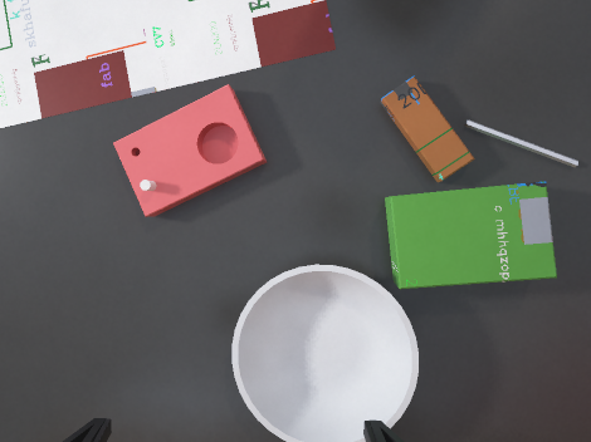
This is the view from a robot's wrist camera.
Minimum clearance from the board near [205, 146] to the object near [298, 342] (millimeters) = 56 mm
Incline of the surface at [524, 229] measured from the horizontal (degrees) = 0 deg
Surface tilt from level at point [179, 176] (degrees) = 0 deg
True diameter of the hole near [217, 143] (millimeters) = 22 mm
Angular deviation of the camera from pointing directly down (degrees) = 5 deg
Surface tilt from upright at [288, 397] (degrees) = 46 deg
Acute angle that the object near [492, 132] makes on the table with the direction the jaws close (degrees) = 22 deg
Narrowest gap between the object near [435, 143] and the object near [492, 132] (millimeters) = 8 mm
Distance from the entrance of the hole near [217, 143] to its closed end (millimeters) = 10 mm
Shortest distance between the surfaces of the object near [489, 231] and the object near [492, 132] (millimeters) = 16 mm
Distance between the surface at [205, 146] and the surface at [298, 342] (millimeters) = 113 mm
